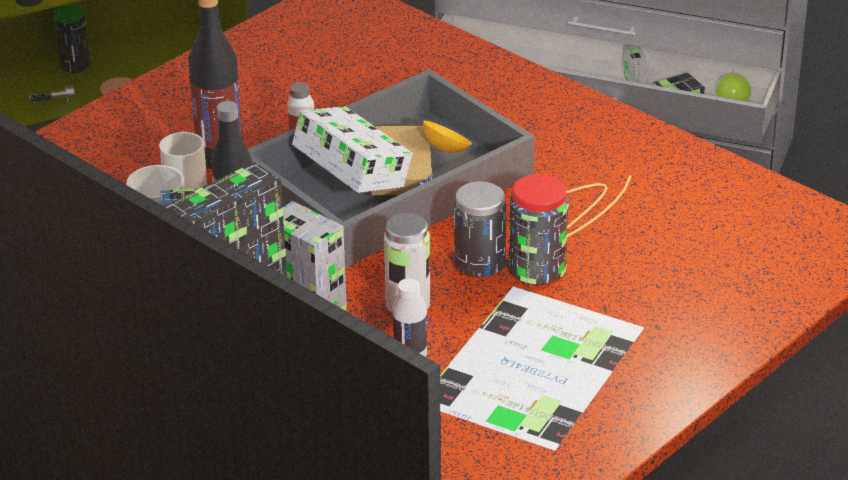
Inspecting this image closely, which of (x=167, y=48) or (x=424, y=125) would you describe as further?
(x=167, y=48)

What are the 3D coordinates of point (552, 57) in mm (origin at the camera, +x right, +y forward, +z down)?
(279, 4720, -397)

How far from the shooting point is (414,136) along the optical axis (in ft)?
11.26

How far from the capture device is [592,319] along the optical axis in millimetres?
3141

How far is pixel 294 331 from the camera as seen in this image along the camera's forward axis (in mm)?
2529

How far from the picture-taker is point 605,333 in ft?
10.22

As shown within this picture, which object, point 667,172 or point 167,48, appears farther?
point 167,48

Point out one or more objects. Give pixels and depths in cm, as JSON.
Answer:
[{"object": "mug", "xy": [185, 157], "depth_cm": 333.4}]

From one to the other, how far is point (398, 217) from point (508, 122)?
15.72 inches

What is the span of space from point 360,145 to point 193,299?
70.5 centimetres

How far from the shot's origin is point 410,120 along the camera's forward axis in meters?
3.56

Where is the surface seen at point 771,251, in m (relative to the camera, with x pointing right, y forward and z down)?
(0.523, 3.269, 0.017)

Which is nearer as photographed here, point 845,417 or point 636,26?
point 845,417

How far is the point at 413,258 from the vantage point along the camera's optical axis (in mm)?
3082

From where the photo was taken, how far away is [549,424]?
295.7cm

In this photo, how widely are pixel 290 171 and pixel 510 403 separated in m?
0.65

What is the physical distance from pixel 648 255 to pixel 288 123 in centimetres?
64.0

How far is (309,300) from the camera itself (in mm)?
2488
